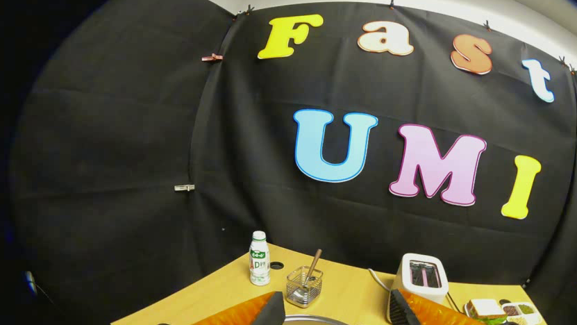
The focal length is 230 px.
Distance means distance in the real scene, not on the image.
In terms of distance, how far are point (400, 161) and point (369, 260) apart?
488 mm

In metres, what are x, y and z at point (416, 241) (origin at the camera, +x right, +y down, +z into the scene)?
(0.493, 0.348, 0.727)

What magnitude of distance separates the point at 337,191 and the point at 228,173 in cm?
50.9

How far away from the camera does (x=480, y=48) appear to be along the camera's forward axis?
0.603 m

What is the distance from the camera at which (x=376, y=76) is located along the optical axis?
80.2 cm

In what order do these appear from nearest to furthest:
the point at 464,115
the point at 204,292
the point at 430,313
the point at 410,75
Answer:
the point at 430,313 < the point at 204,292 < the point at 464,115 < the point at 410,75

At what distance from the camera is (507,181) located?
1.877 feet

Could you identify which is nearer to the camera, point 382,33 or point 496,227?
point 496,227

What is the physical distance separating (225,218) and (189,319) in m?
0.648

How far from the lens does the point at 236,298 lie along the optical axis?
517mm

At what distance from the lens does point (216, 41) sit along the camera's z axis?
3.292ft

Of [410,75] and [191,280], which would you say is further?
[191,280]

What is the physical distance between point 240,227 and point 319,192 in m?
0.426

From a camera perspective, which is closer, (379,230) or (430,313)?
(430,313)

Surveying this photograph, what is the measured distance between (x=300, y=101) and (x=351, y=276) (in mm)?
798

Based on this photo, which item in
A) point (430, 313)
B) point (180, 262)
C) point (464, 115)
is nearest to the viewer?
point (430, 313)

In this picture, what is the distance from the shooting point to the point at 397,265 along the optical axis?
760 millimetres

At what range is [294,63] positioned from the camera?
923 millimetres

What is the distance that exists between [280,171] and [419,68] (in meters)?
0.763

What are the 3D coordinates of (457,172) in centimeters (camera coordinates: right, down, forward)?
(62.5, 2.3, 66.8)

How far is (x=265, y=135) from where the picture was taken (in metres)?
0.963

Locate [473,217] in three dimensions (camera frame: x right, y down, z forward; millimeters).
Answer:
(715, 227, 631)

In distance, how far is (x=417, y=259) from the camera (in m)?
0.509
